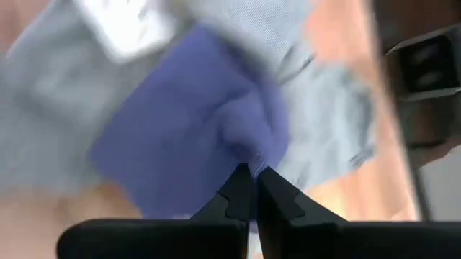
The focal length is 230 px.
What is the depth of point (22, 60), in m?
0.097
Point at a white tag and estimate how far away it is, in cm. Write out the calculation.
Location: (132, 24)
Opposite edges: (93, 31), (174, 31)
Span in the image = 174 - 93 = 81 px
True span ≈ 3.6 cm
Distance = focal length * true span / span in the image = 230 * 3.6 / 81 = 10.2 cm
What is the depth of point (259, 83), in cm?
12.8
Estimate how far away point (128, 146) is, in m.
0.116
